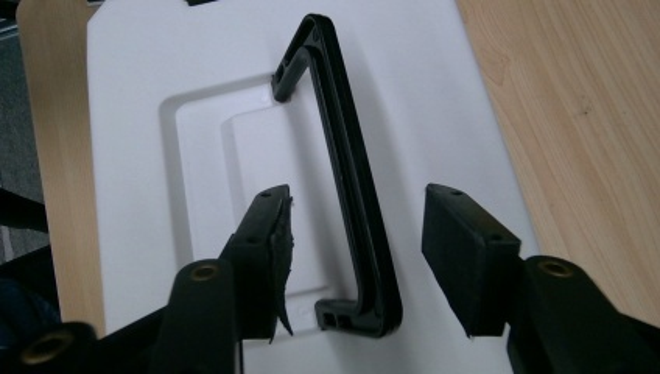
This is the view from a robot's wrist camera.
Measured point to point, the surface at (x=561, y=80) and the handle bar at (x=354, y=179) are 272 mm apart.
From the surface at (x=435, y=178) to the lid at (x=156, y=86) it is 154 mm.
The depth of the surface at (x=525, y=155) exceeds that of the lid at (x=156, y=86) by 95 mm.
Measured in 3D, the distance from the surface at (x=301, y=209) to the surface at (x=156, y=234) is 74 mm.
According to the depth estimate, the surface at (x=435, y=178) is 157 mm from the camera.
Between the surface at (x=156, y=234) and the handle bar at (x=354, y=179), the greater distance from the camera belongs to the surface at (x=156, y=234).
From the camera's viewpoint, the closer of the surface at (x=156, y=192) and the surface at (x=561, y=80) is the surface at (x=156, y=192).
